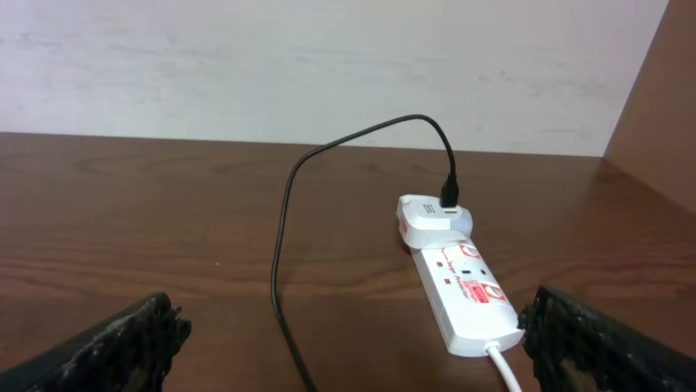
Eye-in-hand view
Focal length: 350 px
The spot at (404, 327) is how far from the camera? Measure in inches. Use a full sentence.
The distance from the camera to the spot at (404, 327) is 11.6 inches.
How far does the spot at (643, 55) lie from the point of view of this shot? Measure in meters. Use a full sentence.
The camera sees the spot at (643, 55) at a depth of 0.582 meters.
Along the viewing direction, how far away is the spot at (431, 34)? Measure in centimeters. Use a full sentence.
The depth of the spot at (431, 34) is 54.4 centimeters.
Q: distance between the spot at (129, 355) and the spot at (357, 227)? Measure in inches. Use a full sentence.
distance from the spot at (129, 355) to the spot at (357, 227) is roughly 13.6 inches
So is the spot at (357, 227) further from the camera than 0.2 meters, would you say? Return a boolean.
true
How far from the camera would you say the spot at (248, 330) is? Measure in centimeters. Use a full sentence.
The estimated depth of the spot at (248, 330) from the camera is 28.1 centimeters.
